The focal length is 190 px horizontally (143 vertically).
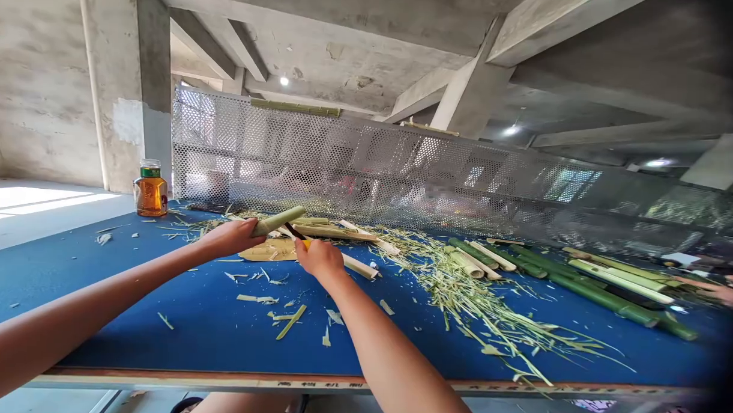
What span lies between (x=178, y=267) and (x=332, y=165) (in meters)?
0.785

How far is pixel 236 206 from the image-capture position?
0.646 metres

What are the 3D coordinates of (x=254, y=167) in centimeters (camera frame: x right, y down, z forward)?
(-41.7, -19.4, 64.1)

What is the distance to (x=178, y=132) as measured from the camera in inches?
20.41

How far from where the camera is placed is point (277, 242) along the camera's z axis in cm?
46.9

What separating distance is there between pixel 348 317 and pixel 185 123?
0.836 m

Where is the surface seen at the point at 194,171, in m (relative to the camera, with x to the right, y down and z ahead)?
(-0.617, -0.171, 0.572)

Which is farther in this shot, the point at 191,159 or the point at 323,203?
the point at 323,203

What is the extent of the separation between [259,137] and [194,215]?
406mm

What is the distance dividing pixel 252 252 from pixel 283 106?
597mm

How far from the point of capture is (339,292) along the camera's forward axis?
28.7 centimetres

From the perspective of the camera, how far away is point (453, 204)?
1.671m

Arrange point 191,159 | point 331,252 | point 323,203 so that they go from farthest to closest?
1. point 323,203
2. point 191,159
3. point 331,252

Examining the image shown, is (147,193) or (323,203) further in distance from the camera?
(323,203)

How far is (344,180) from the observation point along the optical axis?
101.5 cm

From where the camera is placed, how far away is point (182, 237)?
37.9 cm

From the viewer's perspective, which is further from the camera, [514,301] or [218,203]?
[218,203]

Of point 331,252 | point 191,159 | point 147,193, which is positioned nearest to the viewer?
point 331,252

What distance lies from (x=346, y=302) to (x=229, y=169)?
68.4 centimetres

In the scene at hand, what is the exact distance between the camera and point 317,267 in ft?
1.038

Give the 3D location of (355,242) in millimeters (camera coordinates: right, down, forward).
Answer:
(-36, 149, 608)

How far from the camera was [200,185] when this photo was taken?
0.591 m

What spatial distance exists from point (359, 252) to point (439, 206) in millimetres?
1148
